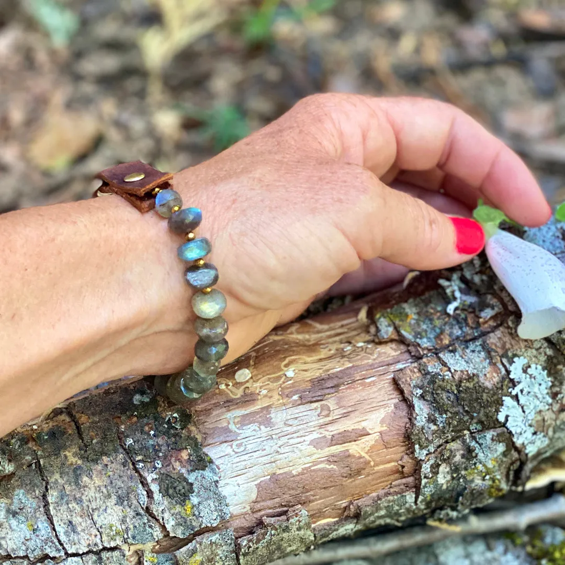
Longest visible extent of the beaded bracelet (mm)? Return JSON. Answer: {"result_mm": 75}
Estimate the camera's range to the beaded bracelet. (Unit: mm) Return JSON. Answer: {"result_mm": 279}
